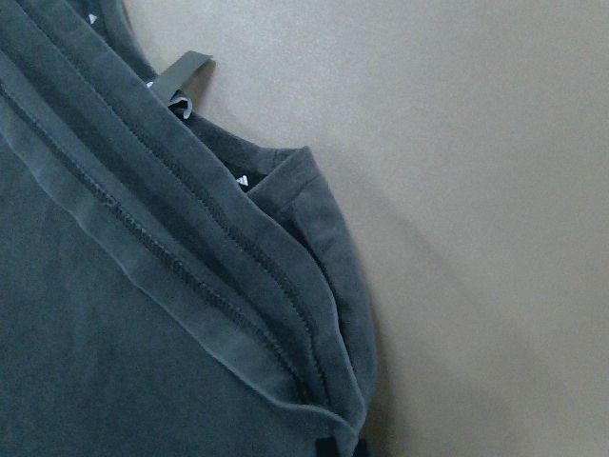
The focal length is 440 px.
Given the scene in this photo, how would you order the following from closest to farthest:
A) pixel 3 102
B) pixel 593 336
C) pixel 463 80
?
pixel 593 336, pixel 463 80, pixel 3 102

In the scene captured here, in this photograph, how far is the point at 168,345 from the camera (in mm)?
199

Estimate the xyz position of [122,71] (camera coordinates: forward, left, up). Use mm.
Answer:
(219, 91, 77)

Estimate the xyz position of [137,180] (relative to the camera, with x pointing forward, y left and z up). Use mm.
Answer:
(209, 80, 22)

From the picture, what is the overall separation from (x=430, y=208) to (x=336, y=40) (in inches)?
3.78

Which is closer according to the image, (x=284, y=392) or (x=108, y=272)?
(x=284, y=392)

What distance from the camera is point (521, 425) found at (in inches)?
6.94

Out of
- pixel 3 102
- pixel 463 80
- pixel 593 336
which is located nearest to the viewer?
pixel 593 336

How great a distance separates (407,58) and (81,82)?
6.37 inches

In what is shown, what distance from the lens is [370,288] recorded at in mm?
196

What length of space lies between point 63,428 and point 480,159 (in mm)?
226

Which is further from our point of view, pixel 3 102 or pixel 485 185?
pixel 3 102

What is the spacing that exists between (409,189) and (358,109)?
46 mm

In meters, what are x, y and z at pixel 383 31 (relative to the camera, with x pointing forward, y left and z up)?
(0.215, -0.038, 0.095)

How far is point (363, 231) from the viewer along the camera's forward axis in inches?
7.88

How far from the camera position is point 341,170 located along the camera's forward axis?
207mm

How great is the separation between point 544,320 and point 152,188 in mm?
182

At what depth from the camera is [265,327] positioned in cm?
19.2

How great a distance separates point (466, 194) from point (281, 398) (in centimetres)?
11.9

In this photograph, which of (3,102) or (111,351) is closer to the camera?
(111,351)

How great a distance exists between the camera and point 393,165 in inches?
7.98

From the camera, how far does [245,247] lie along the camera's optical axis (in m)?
0.196

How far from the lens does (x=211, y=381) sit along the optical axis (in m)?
0.192
